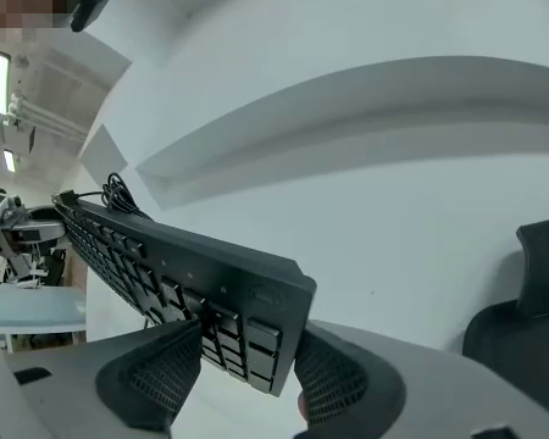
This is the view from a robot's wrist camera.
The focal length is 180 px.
The range from the camera to point (247, 137) is 54.7cm.
Seen from the camera, point (375, 271) lies at a depth of 36.9cm.
Between point (406, 270) and point (198, 85), the lens is nearest to point (406, 270).
